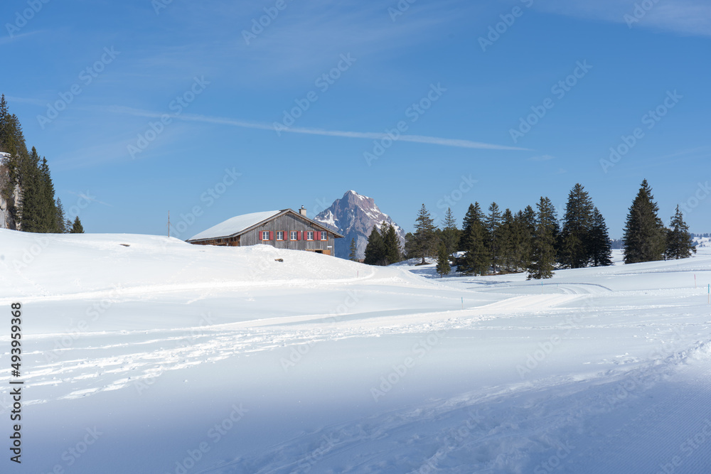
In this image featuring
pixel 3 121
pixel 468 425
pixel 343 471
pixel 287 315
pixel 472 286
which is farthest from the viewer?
pixel 3 121

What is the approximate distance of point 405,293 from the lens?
28109mm

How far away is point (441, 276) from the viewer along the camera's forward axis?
197 feet

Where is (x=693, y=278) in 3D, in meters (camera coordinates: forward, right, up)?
(32.47, 24.22, -3.00)

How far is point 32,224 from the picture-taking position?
181 feet

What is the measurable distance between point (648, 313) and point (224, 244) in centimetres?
4652

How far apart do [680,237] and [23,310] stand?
242 feet

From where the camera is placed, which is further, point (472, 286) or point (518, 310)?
point (472, 286)

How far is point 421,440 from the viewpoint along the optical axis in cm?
542

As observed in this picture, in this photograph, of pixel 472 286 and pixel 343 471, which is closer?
pixel 343 471

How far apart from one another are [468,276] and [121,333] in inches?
1879

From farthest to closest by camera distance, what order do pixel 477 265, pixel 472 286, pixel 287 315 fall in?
pixel 477 265 → pixel 472 286 → pixel 287 315

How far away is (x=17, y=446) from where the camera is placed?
571 cm

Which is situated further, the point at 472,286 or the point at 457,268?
the point at 457,268

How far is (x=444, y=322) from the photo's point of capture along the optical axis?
16.7m

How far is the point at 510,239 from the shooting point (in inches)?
2350

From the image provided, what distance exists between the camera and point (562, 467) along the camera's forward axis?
467 cm

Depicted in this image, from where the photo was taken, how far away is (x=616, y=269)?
43.8 meters

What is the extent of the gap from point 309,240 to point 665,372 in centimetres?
4853

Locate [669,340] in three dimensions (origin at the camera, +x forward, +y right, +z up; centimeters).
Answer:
(1120, 775, -255)

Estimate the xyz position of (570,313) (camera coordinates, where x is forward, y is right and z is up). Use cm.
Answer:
(1841, 873, -309)

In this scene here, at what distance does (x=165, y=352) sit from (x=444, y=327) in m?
8.77

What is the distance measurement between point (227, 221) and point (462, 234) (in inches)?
1328
